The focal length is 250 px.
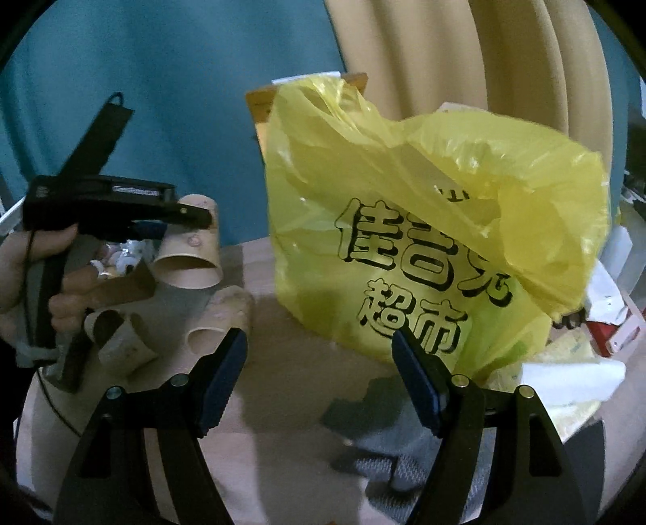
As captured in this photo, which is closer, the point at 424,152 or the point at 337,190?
the point at 424,152

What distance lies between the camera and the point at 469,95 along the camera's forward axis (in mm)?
311

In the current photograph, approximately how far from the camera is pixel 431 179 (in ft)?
0.409

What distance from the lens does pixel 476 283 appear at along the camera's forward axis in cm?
16.3

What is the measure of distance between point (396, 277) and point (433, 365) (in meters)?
0.134

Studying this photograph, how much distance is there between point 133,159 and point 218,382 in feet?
1.535

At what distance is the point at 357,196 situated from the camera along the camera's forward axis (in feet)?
0.700

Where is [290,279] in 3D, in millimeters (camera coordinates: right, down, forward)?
(-33, 15, 282)

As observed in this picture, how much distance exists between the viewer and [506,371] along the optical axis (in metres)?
0.145

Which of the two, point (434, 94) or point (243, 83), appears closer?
point (243, 83)

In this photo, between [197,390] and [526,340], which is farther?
[526,340]

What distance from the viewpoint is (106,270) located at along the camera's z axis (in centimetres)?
34.7

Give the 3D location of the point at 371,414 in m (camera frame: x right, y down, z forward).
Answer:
(0.035, 0.101, 0.146)

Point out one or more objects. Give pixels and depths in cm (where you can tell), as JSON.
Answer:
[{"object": "table", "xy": [303, 387], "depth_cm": 22.5}, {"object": "yellow plastic bag", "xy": [424, 226]}]

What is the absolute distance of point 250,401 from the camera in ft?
0.715

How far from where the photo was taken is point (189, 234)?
0.207 m

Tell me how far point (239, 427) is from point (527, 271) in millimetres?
256

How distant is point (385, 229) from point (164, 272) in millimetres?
216
